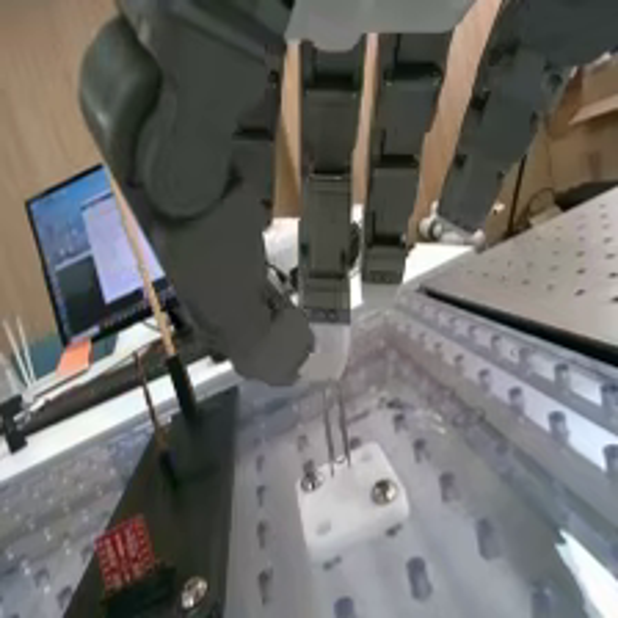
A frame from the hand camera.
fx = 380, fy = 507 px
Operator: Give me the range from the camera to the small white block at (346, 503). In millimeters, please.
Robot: 147 mm
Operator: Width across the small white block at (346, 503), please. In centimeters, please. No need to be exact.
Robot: 4 cm
